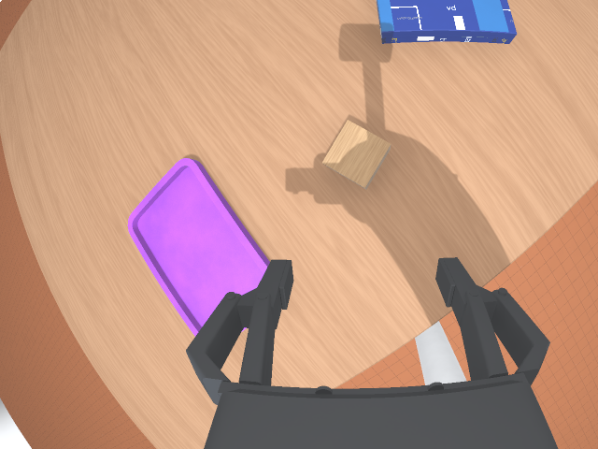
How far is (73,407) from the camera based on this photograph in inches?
68.88

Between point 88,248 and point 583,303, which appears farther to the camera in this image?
point 583,303

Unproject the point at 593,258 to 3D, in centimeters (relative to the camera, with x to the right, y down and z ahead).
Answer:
(118.9, 14.2, 91.7)

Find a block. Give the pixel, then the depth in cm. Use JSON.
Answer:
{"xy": [357, 154], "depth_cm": 26.5}

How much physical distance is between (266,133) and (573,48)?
1.163 feet

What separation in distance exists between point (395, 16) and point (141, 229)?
1.174 feet

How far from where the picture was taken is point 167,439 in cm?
38.3

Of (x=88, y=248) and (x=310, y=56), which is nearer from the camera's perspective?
(x=310, y=56)

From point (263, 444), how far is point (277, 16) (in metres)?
0.369

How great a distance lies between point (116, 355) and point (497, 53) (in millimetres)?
604

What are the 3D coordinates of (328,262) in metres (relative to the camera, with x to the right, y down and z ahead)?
(0.028, 0.036, 0.306)

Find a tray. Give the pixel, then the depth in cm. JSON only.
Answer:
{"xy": [194, 243], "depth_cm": 33.9}

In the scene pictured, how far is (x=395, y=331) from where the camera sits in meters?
0.293

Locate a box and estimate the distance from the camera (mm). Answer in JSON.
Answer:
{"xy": [446, 21], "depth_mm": 239}

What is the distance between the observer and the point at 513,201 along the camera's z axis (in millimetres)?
257

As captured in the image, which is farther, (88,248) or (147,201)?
(88,248)

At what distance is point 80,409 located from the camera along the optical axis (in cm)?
172.1

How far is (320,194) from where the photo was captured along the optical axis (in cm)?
30.4

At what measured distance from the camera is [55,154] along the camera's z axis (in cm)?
40.6

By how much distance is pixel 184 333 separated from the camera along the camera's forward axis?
1.163ft
